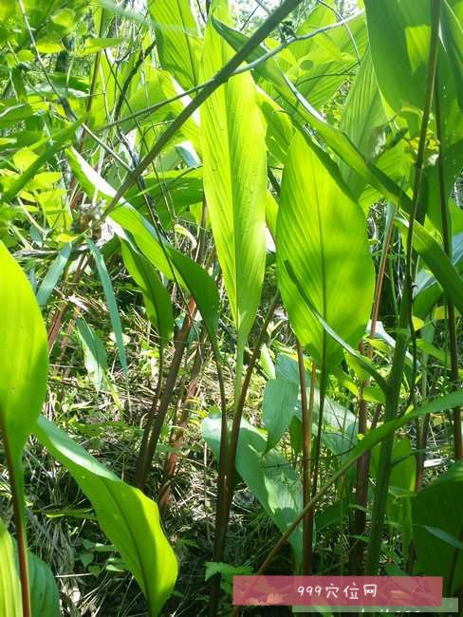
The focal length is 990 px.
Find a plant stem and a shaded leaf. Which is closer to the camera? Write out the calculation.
Plant stem: at (363, 422), depth ≈ 170.8 cm
Shaded leaf: at (323, 255), depth ≈ 140.8 cm
Compare the depths: 140.8 < 170.8
Closer to the camera: shaded leaf
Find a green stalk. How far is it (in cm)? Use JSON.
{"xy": [306, 457], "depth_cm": 152.4}
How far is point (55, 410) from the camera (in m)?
1.984
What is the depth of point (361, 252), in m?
1.395
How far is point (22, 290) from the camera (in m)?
1.126
